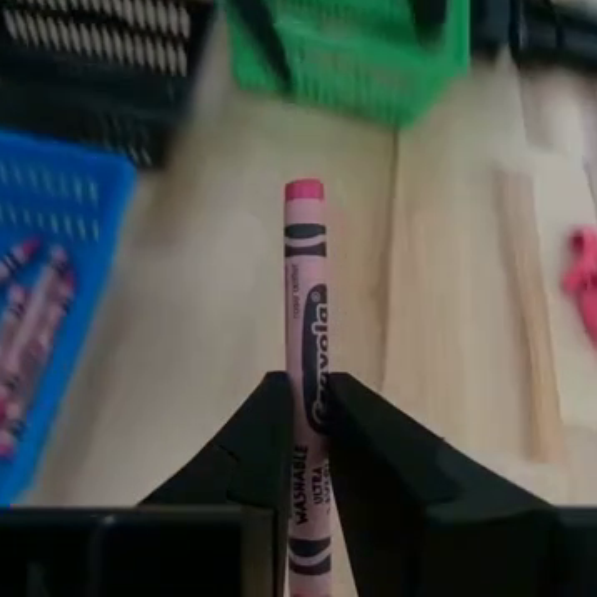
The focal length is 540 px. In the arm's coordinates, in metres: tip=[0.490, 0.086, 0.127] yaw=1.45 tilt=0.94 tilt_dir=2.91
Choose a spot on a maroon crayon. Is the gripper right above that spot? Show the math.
Maroon crayon: pixel (307, 331)
Going straight down, the gripper lands at: (240, 522)
Offset right in the picture ≈ -0.004 m
Offset up in the picture ≈ 0.009 m
Picture right, in the arm's axes = (cos(yaw), sin(yaw)) = (cos(1.45), sin(1.45)) = (0.121, 0.993)
Picture up, in the arm's axes = (-sin(yaw), cos(yaw)) = (-0.993, 0.121)
Move = offset right · picture right + offset up · picture up = -0.004 · (0.121, 0.993) + 0.009 · (-0.993, 0.121) = (-0.009, -0.003) m
Goal = tip + move = (0.490, 0.086) + (-0.009, -0.003) = (0.481, 0.083) m
Length of the move = √((-0.009)² + (-0.003)²) = 0.009 m
Lined up (within 0.02 m)? 0.009 < 0.02, so yes
